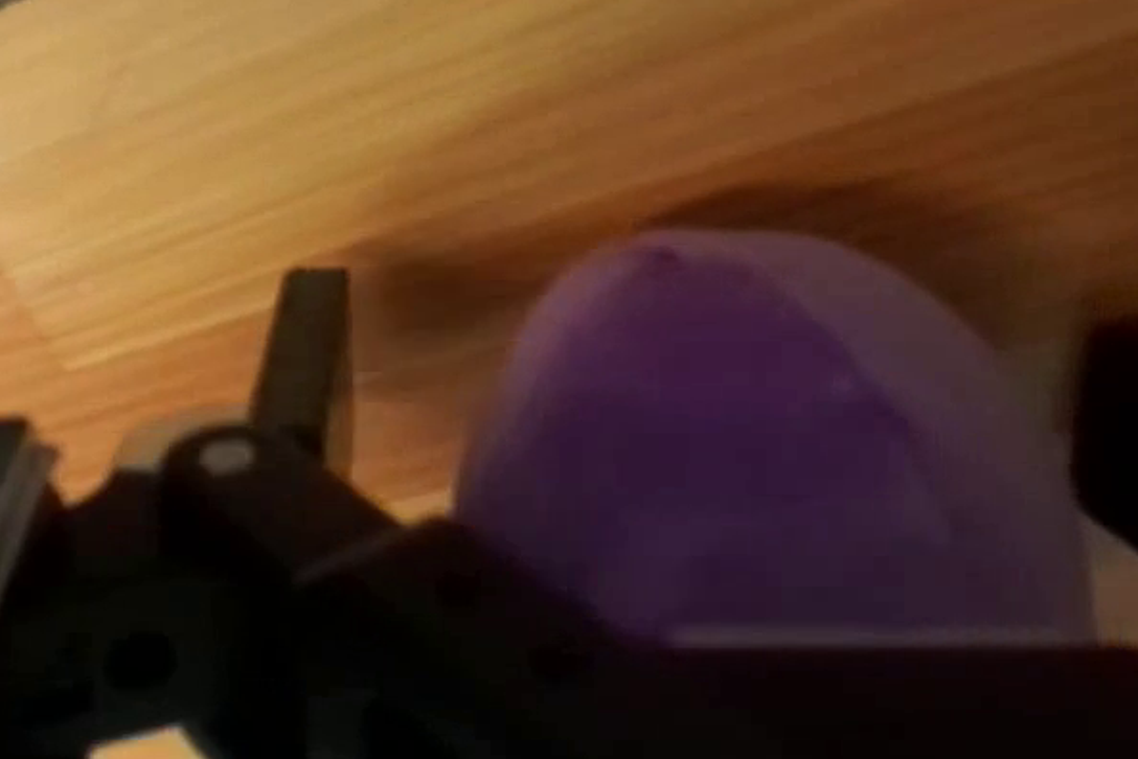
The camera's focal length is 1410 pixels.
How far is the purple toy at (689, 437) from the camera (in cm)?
13.4
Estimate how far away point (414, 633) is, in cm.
8.8
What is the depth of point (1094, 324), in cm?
15.0
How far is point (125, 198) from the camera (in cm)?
17.1
